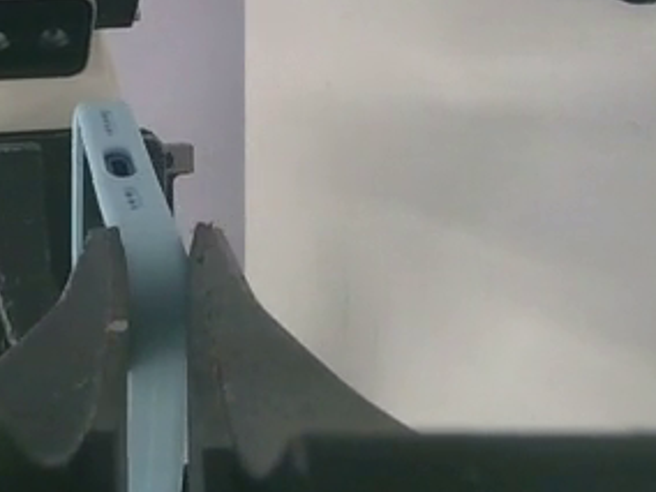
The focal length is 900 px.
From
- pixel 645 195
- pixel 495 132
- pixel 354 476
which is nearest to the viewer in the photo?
pixel 354 476

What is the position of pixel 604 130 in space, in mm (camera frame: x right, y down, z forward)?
(116, -50, 405)

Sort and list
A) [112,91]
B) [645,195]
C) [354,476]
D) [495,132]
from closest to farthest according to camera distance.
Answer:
[354,476] < [112,91] < [645,195] < [495,132]

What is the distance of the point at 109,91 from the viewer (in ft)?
0.926

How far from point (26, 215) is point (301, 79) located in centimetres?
46.7

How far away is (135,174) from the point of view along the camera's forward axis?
0.530 ft

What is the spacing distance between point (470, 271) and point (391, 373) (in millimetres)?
119

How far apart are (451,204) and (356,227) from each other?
12.0 centimetres

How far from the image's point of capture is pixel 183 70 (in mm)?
867

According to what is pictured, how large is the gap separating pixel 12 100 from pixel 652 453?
258 mm

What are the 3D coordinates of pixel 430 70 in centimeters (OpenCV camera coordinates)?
(5.8, -10.0, 52.2)

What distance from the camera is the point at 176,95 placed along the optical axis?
869 mm

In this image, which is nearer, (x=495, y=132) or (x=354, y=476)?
(x=354, y=476)

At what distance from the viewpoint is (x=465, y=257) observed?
20.01 inches

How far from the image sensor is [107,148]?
0.166 meters

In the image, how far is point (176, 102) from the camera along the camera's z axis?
870 mm

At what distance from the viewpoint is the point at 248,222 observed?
0.829 metres

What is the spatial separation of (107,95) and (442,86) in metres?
0.271

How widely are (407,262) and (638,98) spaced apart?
0.209m

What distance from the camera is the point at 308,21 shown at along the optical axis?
2.208 feet

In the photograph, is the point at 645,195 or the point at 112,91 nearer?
the point at 112,91

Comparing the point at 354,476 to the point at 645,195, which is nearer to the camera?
the point at 354,476

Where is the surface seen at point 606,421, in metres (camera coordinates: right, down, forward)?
(0.116, 0.073, 0.420)
